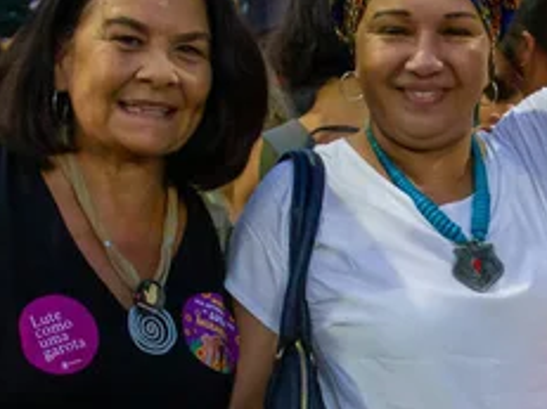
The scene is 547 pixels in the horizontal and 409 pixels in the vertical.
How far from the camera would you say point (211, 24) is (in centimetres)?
226

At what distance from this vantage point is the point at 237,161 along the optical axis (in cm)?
236

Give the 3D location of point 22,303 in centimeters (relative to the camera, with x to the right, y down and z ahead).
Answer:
(-40, 16, 196)

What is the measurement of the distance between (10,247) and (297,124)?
1782mm

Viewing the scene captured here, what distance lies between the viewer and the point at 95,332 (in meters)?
1.99

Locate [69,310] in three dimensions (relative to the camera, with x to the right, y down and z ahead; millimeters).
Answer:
(-326, 173, 1986)

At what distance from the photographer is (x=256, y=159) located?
4056mm

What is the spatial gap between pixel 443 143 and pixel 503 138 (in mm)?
236

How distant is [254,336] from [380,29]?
0.60 meters

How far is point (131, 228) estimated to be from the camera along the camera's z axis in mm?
2162

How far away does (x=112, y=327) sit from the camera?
2007 millimetres

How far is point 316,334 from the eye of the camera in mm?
2067

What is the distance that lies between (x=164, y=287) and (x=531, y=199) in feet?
2.29

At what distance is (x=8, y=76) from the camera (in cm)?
220

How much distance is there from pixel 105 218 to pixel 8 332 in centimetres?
29

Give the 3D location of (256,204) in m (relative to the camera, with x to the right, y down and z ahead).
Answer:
(-0.03, 0.00, 2.15)

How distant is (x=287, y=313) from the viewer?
6.66 ft

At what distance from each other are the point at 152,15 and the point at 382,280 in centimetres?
60
